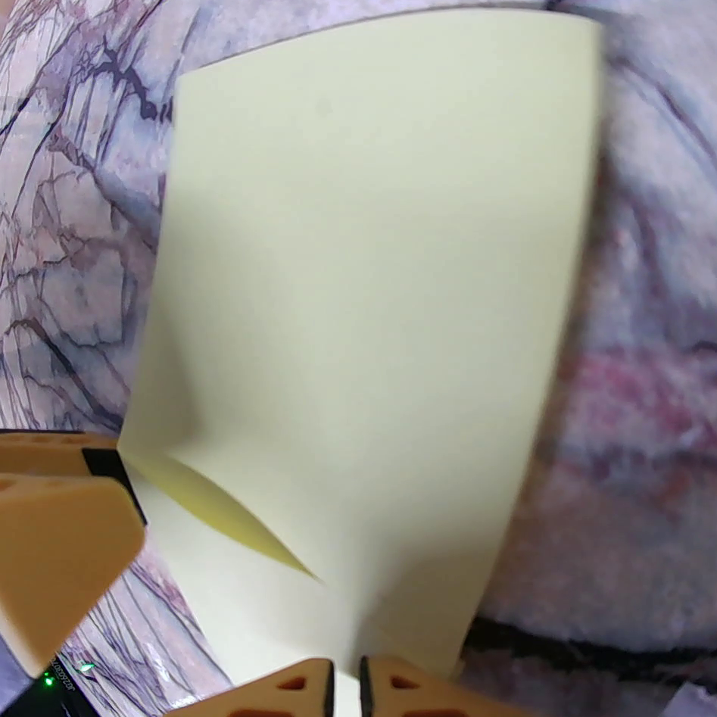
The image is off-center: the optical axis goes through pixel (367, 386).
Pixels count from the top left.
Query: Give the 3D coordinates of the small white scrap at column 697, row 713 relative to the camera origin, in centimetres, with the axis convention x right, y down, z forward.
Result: (5.5, 5.2, 5.2)
